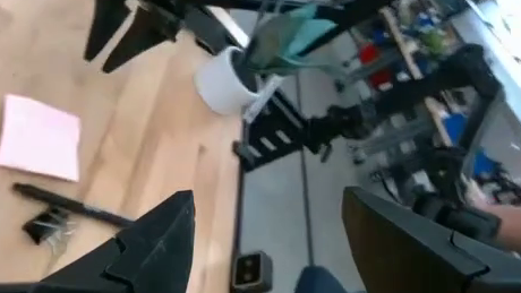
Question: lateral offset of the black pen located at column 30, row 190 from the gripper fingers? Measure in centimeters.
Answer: From here, 18.6 cm to the left.

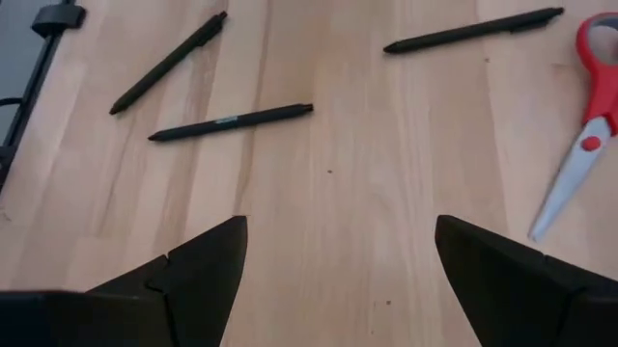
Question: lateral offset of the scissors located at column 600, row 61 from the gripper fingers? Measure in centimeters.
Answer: From here, 20.3 cm to the right.

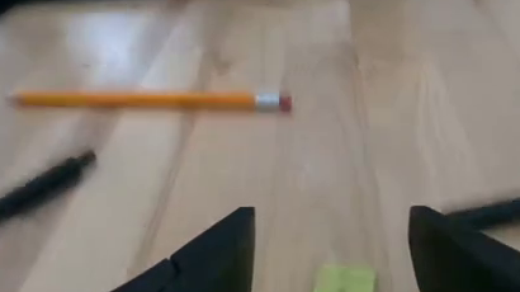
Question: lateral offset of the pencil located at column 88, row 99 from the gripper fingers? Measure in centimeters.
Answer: From here, 13.4 cm to the left.

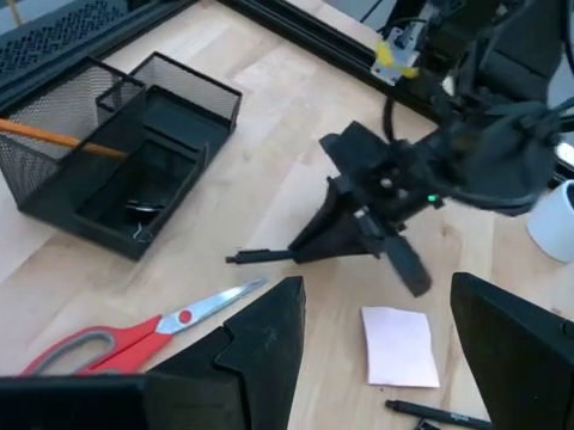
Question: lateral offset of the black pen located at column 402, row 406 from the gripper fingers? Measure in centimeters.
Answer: From here, 4.5 cm to the right.

